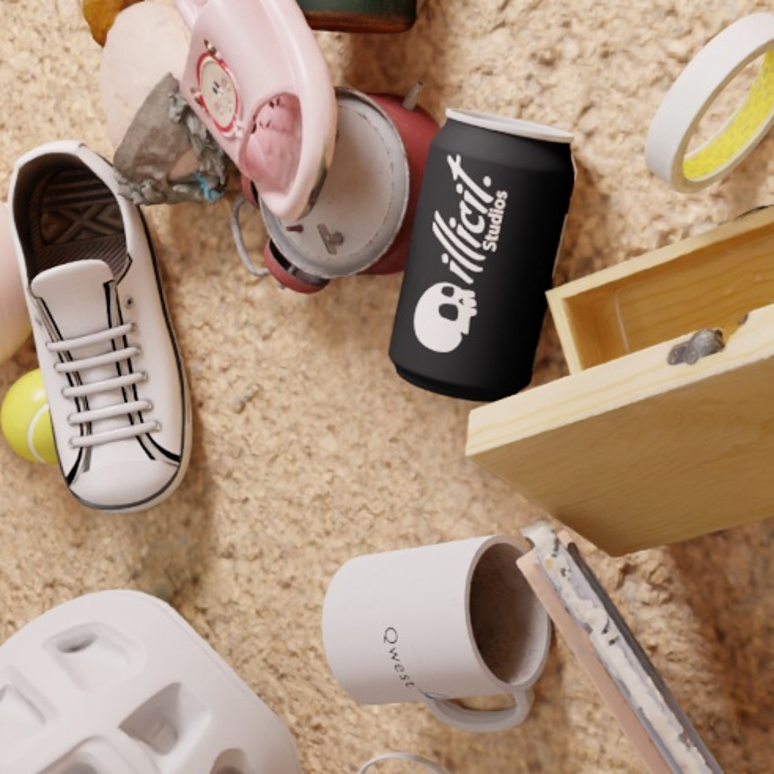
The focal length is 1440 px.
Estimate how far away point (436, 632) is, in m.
0.763
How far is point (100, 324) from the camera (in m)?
0.864
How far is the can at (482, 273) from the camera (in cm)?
77.8
